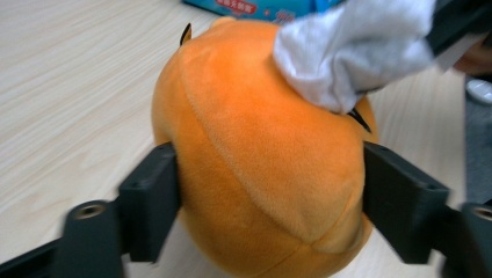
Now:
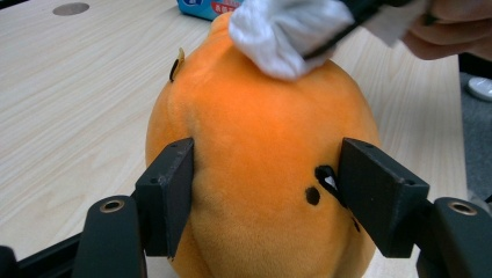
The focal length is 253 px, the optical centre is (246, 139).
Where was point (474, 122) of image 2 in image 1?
[469, 125]
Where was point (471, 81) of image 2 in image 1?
[470, 83]
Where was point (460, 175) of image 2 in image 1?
[460, 192]
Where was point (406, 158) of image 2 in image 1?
hidden
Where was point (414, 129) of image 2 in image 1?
[417, 140]
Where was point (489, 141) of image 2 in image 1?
[482, 145]
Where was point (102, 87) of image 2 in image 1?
[95, 79]
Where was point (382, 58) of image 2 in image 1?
hidden
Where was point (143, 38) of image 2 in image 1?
[140, 27]
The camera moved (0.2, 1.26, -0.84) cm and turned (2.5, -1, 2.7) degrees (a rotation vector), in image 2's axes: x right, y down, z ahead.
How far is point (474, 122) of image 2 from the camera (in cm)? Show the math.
Match in image 1: (469, 125)
Lens distortion: small
Corrected for the turn = (469, 125) rotated by (-2.5, 1, -2.7) degrees = (476, 125)
Parallax in y = 125 - 122 = 3 px, too small to triangulate
Estimated depth ≈ 113.2 cm
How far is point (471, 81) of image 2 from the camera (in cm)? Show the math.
Match in image 1: (470, 83)
Lens distortion: small
Corrected for the turn = (470, 83) rotated by (-2.5, 1, -2.7) degrees = (473, 83)
Parallax in x = 473 - 471 = 2 px, too small to triangulate
Estimated depth ≈ 124.8 cm
